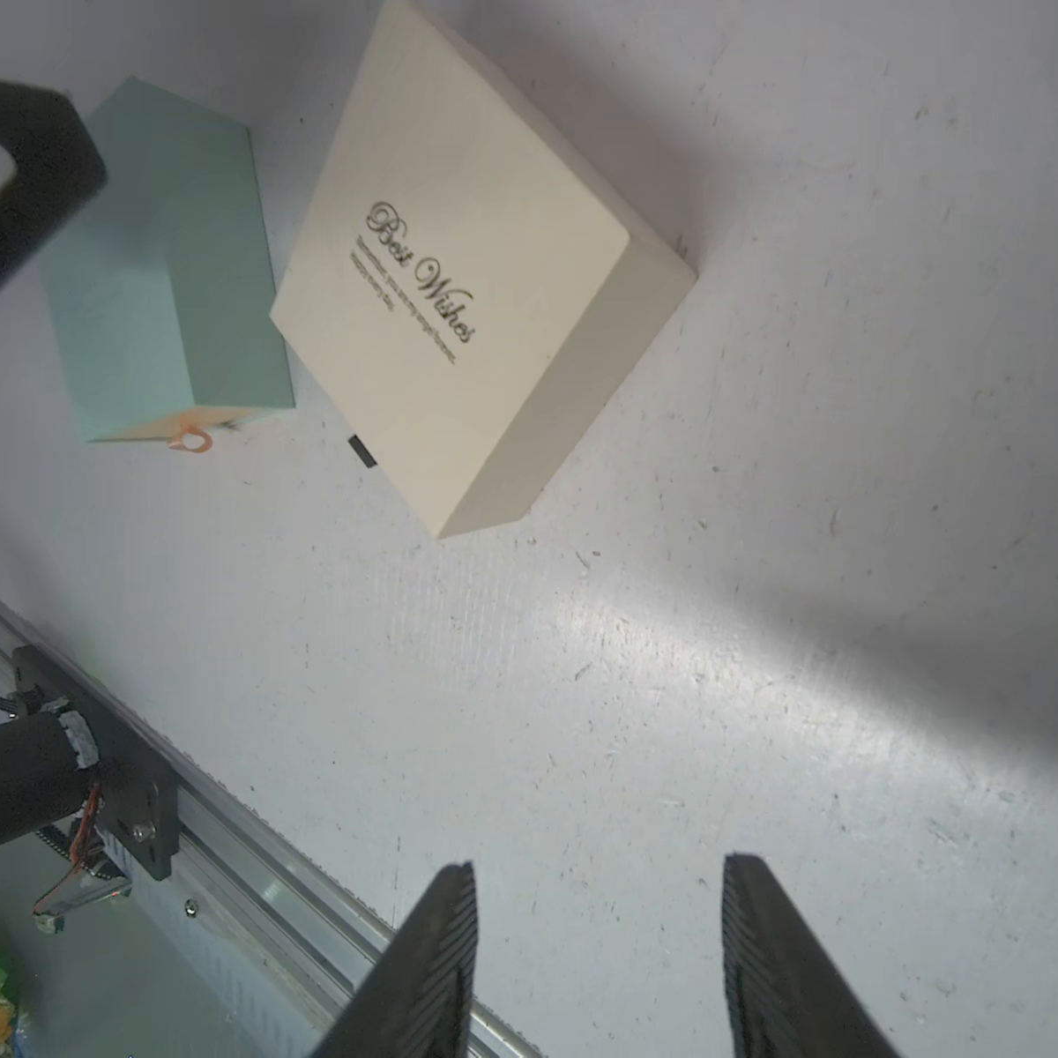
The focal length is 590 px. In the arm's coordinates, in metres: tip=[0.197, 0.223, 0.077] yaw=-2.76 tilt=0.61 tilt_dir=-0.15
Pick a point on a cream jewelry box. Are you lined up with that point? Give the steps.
Cream jewelry box: at (480, 288)
Spot straight below the gripper: (684, 716)
Error right in the picture ≈ -0.038 m
Error up in the picture ≈ 0.094 m
Picture right, in the arm's axes = (cos(yaw), sin(yaw)) = (cos(-2.76), sin(-2.76)) = (-0.928, -0.372)
Picture up, in the arm's axes = (-sin(yaw), cos(yaw)) = (0.372, -0.928)
Move = error right × picture right + error up × picture up = -0.038 × (-0.928, -0.372) + 0.094 × (0.372, -0.928) = (0.070, -0.073) m
Goal = tip + move = (0.197, 0.223) + (0.070, -0.073) = (0.267, 0.150) m
Distance to move = √(0.070² + (-0.073)²) = 0.101 m
Lined up (within 0.02 m)? 0.101 ≥ 0.02, so no
